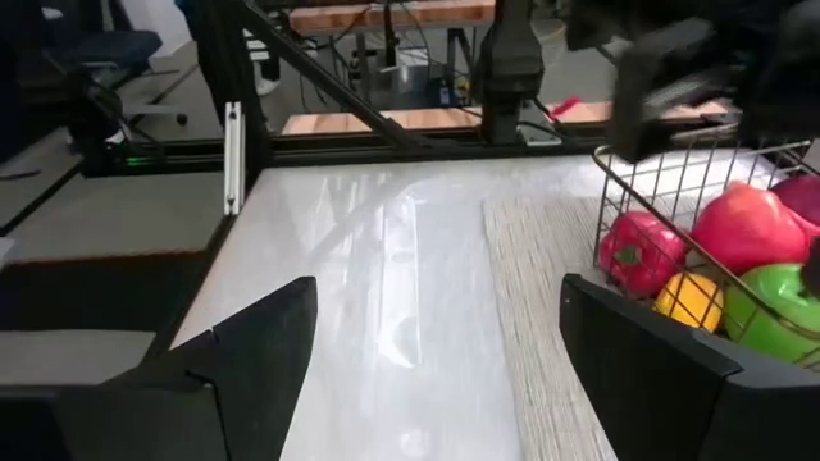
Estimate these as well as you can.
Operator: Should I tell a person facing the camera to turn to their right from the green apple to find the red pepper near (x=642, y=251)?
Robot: Yes.
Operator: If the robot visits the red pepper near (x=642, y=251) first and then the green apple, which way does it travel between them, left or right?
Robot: Right.
